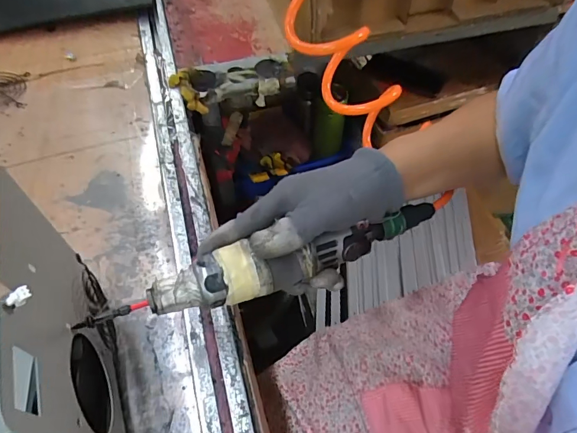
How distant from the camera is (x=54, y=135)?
18.88 inches

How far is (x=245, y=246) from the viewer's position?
0.986 feet

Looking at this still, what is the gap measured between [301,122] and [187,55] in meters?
0.410

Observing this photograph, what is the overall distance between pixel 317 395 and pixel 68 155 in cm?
38.6

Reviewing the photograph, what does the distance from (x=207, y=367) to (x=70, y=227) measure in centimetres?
20.6

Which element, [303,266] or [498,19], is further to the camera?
[498,19]

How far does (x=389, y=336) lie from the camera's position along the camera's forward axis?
0.445 m

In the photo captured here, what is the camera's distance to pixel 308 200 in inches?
11.60

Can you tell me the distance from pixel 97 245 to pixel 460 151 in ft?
1.156

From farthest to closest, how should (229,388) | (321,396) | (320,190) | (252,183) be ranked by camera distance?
(252,183) > (321,396) > (229,388) > (320,190)

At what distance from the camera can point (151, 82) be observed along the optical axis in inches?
20.76

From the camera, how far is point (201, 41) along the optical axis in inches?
22.74

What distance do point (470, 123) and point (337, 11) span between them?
0.266 meters

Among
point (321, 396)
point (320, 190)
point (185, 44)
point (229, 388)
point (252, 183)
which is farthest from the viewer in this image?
point (252, 183)

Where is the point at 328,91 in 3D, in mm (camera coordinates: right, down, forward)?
(35, -109, 363)

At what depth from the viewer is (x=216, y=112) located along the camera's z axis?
662mm

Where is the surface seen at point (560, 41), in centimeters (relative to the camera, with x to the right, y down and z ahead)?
(16.9, -10.9, 25.7)

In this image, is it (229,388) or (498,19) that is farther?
(498,19)

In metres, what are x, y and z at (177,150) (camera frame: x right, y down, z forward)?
(-0.127, -0.075, 0.471)

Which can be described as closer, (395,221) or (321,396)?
(395,221)

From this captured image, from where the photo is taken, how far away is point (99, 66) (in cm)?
54.5

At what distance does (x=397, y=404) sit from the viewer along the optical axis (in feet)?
1.329

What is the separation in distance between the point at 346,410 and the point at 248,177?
53.0 cm
